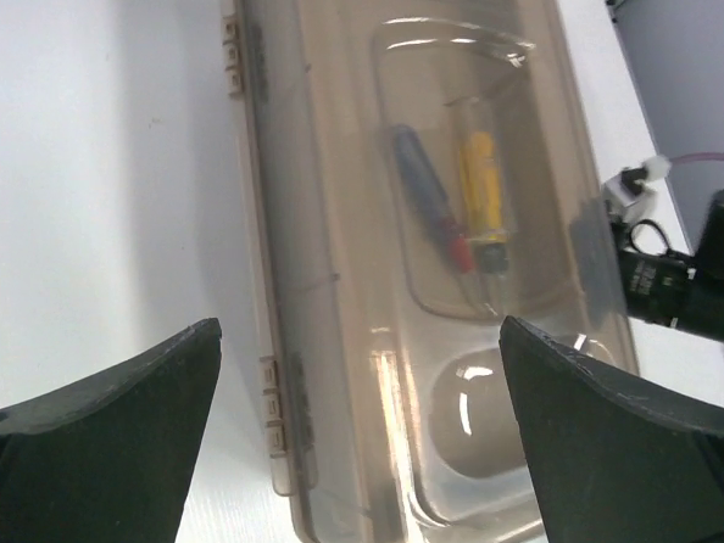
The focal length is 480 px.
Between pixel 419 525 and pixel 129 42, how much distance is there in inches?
16.95

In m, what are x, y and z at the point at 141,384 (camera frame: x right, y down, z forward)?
(-0.045, 0.023, 0.096)

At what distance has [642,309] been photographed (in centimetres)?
37.3

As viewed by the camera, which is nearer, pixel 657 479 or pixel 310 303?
pixel 657 479

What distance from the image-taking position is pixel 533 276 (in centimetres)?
30.9

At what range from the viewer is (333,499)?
0.818ft

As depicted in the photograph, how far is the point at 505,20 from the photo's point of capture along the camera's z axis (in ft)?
1.090

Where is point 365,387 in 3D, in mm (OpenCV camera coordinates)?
(1, 58, 233)

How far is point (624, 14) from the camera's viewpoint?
739 millimetres

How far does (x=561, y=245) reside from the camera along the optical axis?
0.299 meters

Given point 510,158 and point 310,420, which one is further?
point 510,158

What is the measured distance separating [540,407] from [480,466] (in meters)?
0.160

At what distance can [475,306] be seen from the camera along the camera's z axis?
30.8 centimetres

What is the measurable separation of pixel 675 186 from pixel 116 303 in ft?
2.591

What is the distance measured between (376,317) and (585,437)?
0.516ft

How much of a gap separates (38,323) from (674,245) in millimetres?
755

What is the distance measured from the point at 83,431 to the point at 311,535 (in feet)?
0.764

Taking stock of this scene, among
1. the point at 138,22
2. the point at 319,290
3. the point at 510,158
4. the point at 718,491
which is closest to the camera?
the point at 718,491

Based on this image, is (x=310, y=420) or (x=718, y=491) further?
(x=310, y=420)

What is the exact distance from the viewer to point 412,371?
0.821 feet

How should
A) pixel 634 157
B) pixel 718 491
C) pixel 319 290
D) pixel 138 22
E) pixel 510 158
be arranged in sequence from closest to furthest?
pixel 718 491, pixel 319 290, pixel 510 158, pixel 138 22, pixel 634 157

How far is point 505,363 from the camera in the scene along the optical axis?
0.143 metres

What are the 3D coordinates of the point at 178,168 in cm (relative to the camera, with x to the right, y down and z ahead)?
(-15.5, -8.7, 39.7)
